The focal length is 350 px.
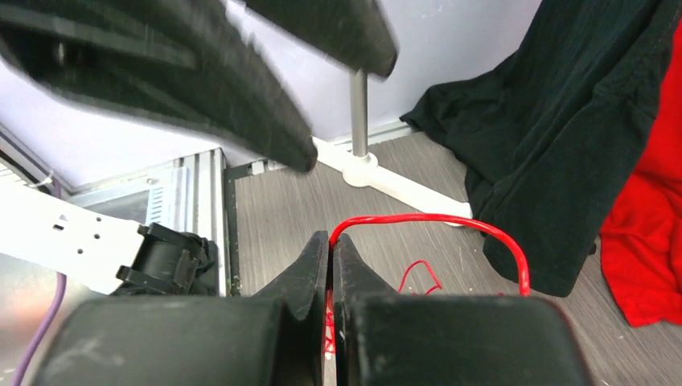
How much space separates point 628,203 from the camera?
0.44 m

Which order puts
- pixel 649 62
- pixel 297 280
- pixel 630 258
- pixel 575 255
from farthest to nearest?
1. pixel 630 258
2. pixel 575 255
3. pixel 649 62
4. pixel 297 280

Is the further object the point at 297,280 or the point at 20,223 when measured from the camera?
the point at 20,223

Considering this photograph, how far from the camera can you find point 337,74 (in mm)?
596

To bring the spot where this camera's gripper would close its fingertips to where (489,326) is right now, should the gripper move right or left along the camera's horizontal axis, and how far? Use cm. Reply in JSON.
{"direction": "right", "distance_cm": 1.7}

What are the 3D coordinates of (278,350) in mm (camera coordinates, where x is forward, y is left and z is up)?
(38, 6, -17)

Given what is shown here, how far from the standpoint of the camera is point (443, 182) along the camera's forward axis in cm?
53.5

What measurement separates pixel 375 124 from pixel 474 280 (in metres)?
0.37

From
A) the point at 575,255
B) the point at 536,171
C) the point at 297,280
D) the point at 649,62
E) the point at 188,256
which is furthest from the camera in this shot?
the point at 188,256

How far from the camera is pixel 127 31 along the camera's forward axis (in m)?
0.08

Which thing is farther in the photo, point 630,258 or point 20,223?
point 630,258

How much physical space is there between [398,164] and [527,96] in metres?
0.21

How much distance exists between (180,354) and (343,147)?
62.5 cm

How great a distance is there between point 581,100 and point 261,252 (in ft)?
1.36

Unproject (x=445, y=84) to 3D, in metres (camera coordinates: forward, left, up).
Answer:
(0.655, -0.205, 0.214)

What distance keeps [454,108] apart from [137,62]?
602 millimetres

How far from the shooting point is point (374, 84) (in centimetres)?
63.0

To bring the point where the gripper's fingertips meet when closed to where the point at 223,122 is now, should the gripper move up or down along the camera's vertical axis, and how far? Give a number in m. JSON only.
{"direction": "up", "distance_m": 0.038}

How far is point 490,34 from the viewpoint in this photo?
23.88 inches

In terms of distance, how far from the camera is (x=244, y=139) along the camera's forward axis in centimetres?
9.3

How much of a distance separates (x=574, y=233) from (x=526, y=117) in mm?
294

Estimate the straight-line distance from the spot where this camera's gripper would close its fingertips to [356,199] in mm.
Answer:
392

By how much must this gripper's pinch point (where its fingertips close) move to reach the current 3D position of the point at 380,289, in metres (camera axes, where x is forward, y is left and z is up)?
(-0.066, -0.013, -0.004)

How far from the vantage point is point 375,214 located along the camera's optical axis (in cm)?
51.7

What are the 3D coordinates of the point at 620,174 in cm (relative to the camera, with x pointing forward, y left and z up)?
(22.0, -18.1, 1.5)

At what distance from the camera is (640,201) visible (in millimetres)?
439

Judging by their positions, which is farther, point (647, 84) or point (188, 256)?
point (188, 256)
